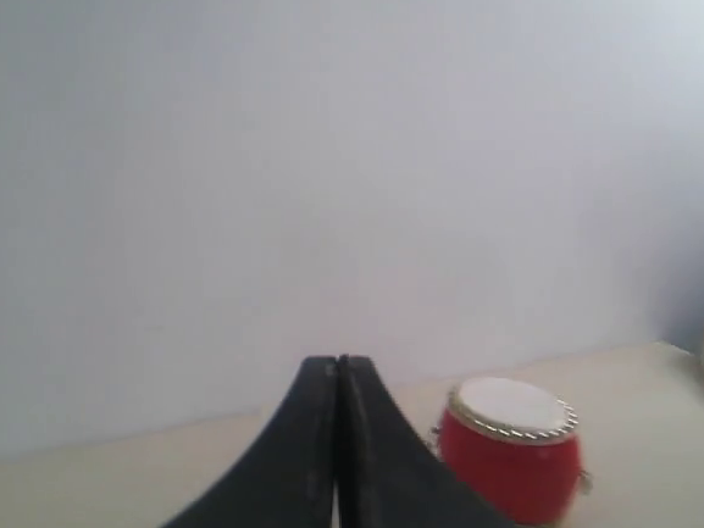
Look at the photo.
Question: Find the distance between point <539, 427> and the camera.
Answer: 56.2 centimetres

Question: What's the camera-distance offset of the drum at <513, 451> beyond point <206, 506>?
Answer: 48.7 centimetres

Question: Need depth of point <519, 376> from the camera.
Answer: 90.6 centimetres

Question: i need the depth for point <72, 109>
Answer: 57.0 centimetres

Question: What's the depth of point <433, 87> in this frame?
Answer: 73.4 centimetres

Question: Tell me the distance between the camera and point <341, 481>.
Answer: 10.0 centimetres

Question: Compute the depth of point <475, 511> in camera coordinates.
Answer: 7.0 centimetres

